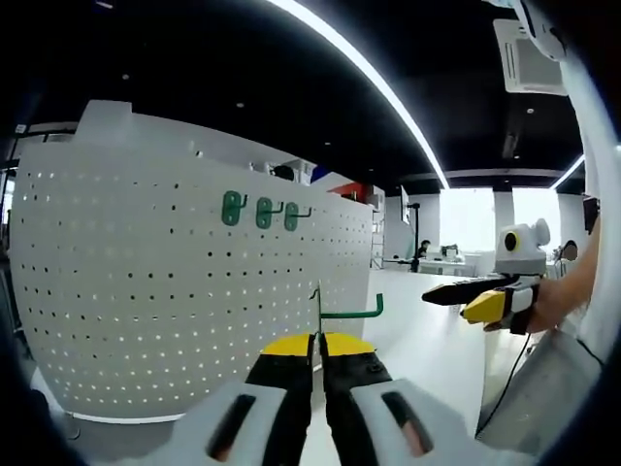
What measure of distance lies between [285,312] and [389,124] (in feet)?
10.53

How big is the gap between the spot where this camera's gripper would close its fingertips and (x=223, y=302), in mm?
168

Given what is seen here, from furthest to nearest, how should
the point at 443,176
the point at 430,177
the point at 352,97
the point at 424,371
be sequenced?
1. the point at 430,177
2. the point at 443,176
3. the point at 352,97
4. the point at 424,371

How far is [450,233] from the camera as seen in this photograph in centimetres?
451.9

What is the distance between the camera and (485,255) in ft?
12.40

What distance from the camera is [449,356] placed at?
37.0cm

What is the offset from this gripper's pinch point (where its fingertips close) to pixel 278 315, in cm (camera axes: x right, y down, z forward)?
(-5.2, 7.4, 18.3)

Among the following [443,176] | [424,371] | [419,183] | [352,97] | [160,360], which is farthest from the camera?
[419,183]

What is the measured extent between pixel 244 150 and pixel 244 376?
3.06m

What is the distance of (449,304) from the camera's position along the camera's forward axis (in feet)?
0.65

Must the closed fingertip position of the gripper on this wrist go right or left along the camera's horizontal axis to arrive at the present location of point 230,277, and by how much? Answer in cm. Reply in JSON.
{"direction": "left", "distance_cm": 10.5}

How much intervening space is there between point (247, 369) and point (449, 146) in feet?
13.97

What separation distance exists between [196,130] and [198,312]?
9.520ft

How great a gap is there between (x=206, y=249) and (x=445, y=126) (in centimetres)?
365.8

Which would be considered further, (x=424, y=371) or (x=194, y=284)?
(x=424, y=371)

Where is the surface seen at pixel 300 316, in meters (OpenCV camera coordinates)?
(-0.023, 0.140, 0.341)

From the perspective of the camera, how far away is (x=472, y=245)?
4125 millimetres

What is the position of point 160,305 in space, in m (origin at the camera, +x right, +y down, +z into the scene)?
(-0.177, 0.079, 0.180)

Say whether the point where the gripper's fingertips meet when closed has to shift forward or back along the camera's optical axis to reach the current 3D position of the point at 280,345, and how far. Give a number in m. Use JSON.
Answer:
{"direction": "back", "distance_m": 0.036}

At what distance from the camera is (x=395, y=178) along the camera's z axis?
14.900ft

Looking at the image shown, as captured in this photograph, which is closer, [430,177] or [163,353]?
[163,353]

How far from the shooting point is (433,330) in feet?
1.78

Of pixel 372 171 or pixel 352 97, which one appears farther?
pixel 372 171

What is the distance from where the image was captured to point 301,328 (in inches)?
13.55

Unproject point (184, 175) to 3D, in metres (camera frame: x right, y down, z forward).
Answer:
(-0.150, -0.072, 0.199)

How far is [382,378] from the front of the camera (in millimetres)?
57

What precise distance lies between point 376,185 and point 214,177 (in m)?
5.24
